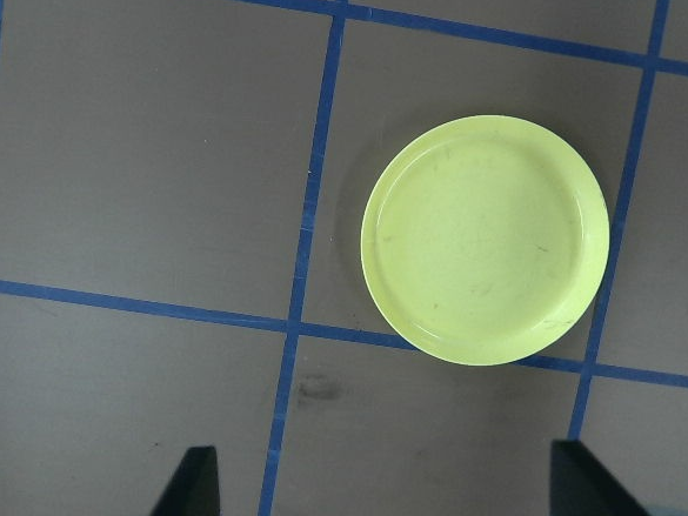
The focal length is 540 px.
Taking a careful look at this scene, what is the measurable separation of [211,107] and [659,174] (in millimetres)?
344

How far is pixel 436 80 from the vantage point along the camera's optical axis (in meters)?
0.40

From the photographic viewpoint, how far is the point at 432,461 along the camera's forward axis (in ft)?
1.46

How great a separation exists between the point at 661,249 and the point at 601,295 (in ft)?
0.19

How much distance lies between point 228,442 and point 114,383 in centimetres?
10.1

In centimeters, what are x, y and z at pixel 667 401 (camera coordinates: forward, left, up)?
(44.5, -26.4, -11.7)

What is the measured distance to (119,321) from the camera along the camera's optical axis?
1.371 feet

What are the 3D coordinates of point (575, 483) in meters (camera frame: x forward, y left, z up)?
(0.130, -0.055, -0.054)

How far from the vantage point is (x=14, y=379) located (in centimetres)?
42.1

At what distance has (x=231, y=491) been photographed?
1.448 feet

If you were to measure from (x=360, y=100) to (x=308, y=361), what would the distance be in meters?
0.20

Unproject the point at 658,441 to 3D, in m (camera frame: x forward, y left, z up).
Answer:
(0.450, -0.259, -0.151)

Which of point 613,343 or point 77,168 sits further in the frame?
point 613,343

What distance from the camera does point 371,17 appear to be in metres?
0.39

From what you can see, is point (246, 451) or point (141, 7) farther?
point (246, 451)

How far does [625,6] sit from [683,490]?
39.4cm

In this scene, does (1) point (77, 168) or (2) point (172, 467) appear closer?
(1) point (77, 168)

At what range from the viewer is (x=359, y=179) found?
16.13 inches

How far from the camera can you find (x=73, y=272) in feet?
1.35

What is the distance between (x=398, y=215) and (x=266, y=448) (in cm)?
21.3

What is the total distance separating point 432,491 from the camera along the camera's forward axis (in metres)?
0.45
